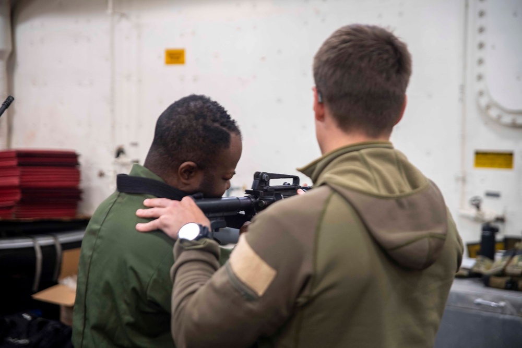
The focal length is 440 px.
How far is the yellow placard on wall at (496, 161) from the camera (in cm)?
248.6
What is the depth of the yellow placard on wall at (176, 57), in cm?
325.2
